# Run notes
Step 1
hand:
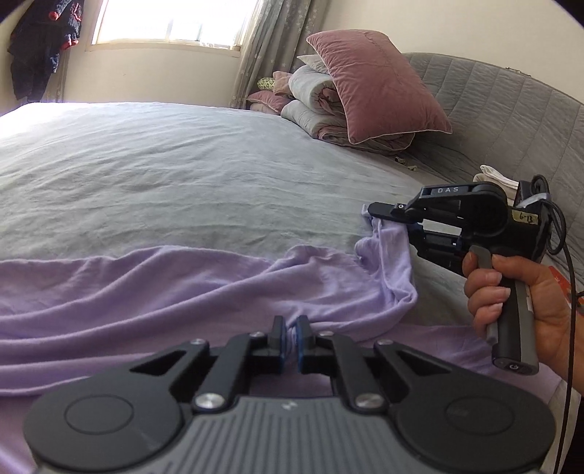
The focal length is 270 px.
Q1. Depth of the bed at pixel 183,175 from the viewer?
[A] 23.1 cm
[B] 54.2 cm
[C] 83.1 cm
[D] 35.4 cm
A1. [D]

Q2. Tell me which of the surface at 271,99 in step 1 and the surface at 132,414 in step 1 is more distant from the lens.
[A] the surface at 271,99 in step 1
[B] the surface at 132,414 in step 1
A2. [A]

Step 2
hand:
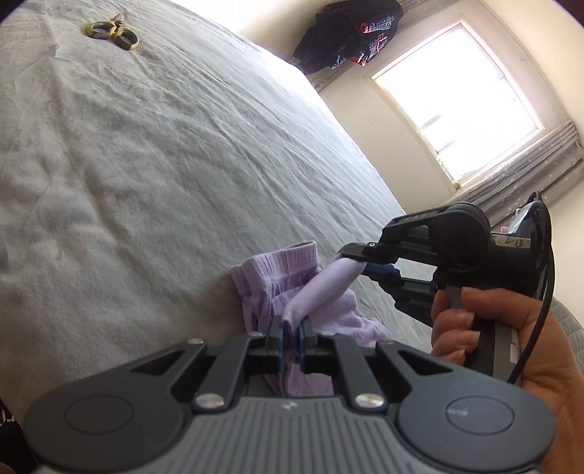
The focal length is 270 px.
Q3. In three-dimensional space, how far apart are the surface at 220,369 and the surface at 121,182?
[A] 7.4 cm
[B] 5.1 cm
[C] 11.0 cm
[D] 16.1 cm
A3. [D]

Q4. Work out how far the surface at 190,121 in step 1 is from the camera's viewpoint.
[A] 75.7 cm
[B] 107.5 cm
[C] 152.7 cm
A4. [A]

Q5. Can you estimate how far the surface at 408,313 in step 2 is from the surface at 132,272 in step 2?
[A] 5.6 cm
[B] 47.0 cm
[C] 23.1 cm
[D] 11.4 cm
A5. [C]

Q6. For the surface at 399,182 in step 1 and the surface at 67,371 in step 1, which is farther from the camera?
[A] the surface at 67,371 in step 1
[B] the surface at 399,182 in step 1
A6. [B]

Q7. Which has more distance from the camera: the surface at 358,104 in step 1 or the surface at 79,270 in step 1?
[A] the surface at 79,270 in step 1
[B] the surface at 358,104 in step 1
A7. [B]

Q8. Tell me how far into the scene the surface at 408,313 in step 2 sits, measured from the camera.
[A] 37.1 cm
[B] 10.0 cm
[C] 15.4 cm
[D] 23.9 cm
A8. [D]

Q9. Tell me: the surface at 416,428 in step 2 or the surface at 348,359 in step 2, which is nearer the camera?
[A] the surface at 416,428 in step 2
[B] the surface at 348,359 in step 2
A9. [A]

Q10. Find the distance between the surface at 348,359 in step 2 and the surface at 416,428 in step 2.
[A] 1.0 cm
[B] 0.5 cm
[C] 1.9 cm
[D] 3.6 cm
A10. [D]

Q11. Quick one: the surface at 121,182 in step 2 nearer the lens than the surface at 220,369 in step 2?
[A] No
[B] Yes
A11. [A]

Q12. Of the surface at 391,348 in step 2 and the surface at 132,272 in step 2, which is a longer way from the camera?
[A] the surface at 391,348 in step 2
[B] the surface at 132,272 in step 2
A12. [B]

